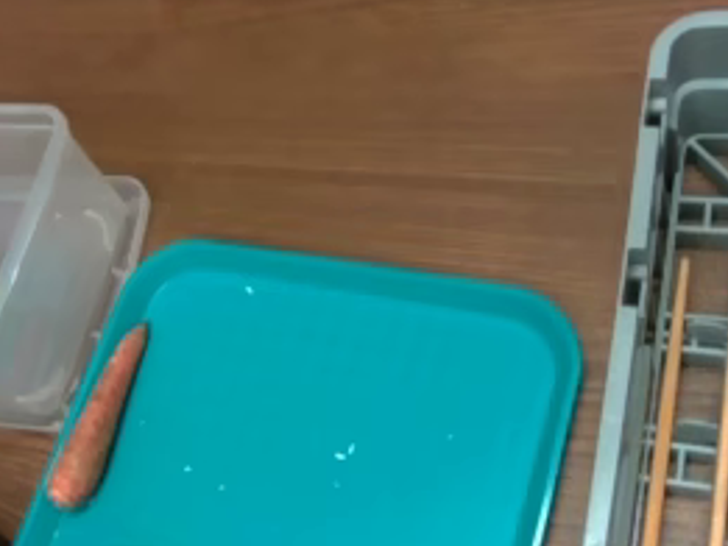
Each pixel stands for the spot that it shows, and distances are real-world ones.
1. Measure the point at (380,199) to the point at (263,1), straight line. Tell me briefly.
I'd say 0.221 m.
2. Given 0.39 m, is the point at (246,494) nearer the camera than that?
no
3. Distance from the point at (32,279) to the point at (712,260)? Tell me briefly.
Somewhere around 0.386 m.
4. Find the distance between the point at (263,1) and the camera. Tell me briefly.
Depth: 0.713 m.
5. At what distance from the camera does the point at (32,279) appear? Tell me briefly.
Depth: 0.533 m.
